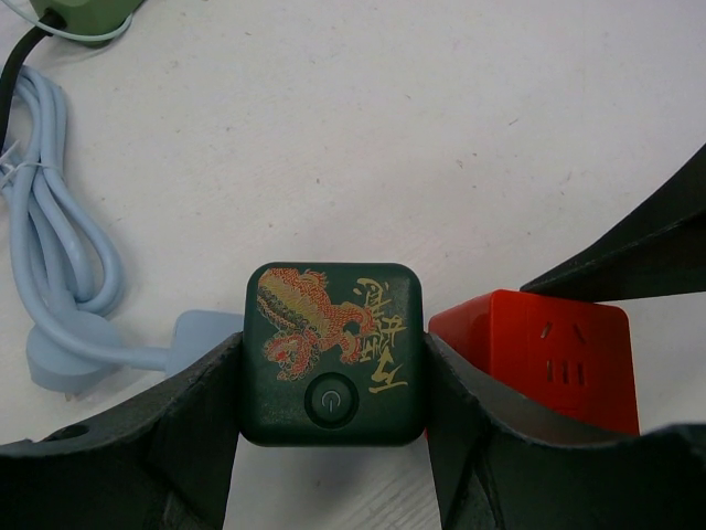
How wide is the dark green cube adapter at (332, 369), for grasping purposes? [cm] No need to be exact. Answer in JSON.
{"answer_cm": 5}
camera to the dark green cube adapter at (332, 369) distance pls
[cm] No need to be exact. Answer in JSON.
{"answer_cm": 13}
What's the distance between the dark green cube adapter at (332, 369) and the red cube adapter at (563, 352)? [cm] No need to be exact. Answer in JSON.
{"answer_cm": 8}
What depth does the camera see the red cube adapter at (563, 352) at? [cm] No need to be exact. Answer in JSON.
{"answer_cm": 15}
